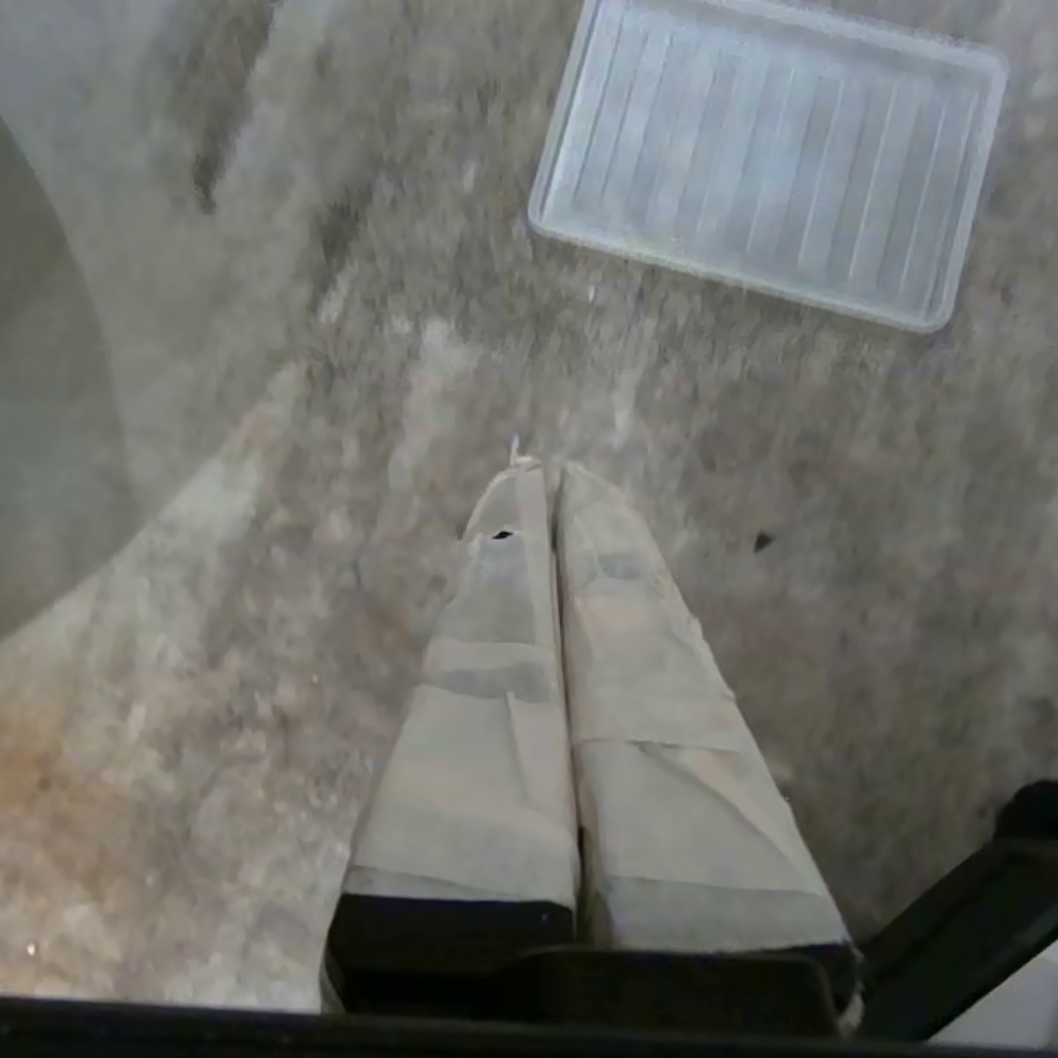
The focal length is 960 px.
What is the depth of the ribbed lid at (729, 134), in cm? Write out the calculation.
Physical size ≈ 27.4 cm
Opposite edges: (559, 92), (978, 197)
Size in pixels = sqrt((978 - 559)^2 + (197 - 92)^2) = 432 px
Depth = focal length * physical size / size in pixels = 960 * 27.4 / 432 = 60.9 cm
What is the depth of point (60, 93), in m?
0.623
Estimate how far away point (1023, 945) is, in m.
0.340
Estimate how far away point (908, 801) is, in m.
0.581
